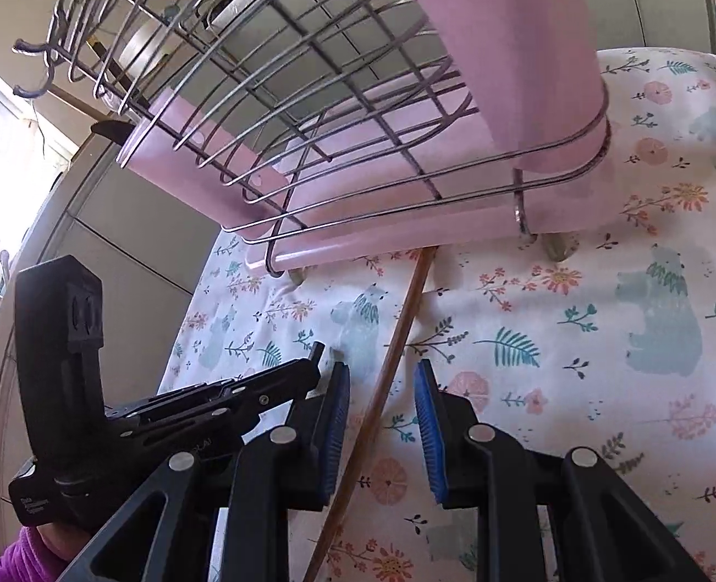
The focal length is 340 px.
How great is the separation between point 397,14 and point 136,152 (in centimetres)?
84.1

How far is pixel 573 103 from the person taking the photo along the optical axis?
0.087 metres

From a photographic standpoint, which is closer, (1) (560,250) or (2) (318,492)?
(2) (318,492)

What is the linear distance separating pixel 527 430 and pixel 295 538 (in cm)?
13.7

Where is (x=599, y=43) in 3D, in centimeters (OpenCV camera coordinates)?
(59.8, -63.7, 51.8)

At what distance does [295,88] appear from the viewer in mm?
981

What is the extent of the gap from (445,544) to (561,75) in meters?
0.185

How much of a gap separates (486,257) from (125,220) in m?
0.832

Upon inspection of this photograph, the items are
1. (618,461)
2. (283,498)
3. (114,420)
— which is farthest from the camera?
(114,420)

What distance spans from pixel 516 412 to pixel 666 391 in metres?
0.067

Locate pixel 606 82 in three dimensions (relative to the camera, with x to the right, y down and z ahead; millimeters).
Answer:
(168, -145, 152)

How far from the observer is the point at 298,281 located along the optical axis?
0.261m

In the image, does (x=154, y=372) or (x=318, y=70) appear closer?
(x=154, y=372)

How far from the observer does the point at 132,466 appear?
0.088m

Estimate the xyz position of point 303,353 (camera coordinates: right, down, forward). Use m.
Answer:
(-0.037, 0.042, 0.221)

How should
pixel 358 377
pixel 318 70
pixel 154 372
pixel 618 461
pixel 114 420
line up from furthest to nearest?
pixel 318 70, pixel 154 372, pixel 358 377, pixel 114 420, pixel 618 461

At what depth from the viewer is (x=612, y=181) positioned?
0.109m

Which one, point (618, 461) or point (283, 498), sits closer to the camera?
point (283, 498)

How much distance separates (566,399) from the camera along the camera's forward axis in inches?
4.51

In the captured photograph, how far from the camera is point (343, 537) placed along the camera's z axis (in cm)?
13.8

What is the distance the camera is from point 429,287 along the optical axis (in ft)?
0.607

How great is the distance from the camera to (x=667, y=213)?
107 millimetres

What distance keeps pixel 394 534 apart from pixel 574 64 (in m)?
0.201
